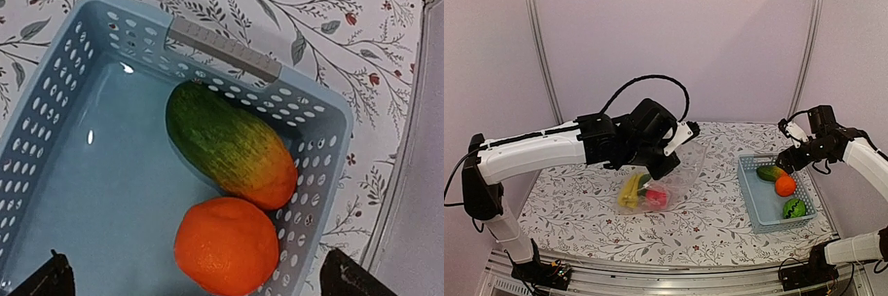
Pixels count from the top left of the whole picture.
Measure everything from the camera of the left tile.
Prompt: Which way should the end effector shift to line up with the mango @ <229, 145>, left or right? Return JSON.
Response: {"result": "right"}

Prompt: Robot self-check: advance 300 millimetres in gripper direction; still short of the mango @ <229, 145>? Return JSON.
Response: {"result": false}

